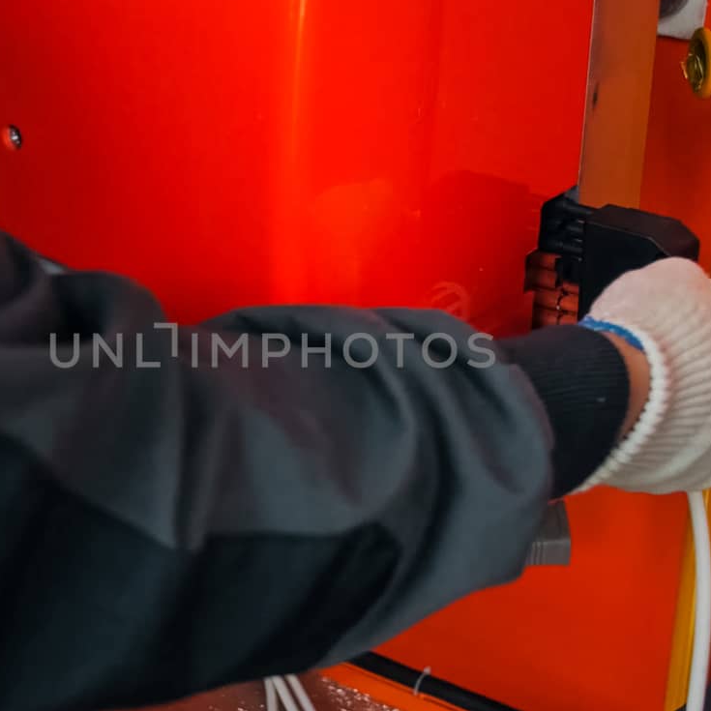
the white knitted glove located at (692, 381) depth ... 737mm
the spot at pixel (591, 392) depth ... 700mm
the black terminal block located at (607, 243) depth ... 845mm
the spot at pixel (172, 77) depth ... 779mm
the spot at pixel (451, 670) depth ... 1251mm
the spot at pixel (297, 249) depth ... 771mm
